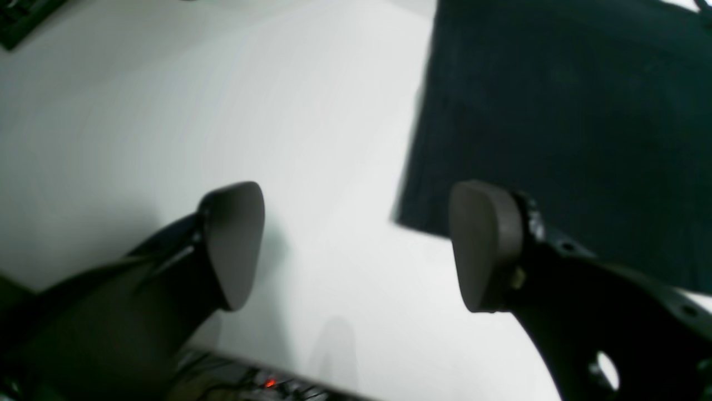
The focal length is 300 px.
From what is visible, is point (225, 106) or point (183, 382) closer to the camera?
point (183, 382)

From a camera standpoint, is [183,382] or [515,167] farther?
[515,167]

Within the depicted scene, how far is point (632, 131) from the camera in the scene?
0.906 ft

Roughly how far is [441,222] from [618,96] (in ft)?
0.777

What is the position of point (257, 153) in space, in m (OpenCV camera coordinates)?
(-0.094, -0.045, 0.274)

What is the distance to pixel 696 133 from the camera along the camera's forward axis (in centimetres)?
27.3

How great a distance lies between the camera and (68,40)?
364 mm

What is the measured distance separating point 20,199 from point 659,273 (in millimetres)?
516

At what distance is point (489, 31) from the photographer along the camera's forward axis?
351 millimetres

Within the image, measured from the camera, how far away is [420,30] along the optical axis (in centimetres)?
35.6

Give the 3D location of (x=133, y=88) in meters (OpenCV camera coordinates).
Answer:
(-0.245, -0.123, 0.320)

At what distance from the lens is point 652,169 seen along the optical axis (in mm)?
255

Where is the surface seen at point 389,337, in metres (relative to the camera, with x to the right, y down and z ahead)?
(0.018, 0.087, 0.197)

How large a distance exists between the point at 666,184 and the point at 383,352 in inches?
10.67

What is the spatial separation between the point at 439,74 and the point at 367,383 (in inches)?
11.43

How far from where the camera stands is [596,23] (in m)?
0.356

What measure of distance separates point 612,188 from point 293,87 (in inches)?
12.05

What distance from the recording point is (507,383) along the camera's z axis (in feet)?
0.603

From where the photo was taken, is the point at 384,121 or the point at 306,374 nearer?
the point at 306,374

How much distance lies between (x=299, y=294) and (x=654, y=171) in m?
0.310

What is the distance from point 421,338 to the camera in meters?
0.196
